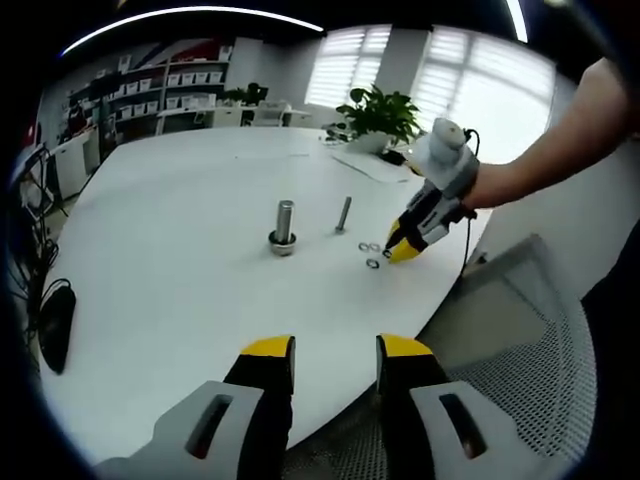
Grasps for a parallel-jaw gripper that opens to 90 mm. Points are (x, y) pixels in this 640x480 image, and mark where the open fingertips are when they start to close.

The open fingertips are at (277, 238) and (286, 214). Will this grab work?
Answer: Yes

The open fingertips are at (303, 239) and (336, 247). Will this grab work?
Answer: No

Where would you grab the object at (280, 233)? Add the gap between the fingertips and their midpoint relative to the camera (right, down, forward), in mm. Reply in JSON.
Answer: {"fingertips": [[269, 221], [298, 229]], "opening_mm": 38, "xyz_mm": [-60, -22, 252]}

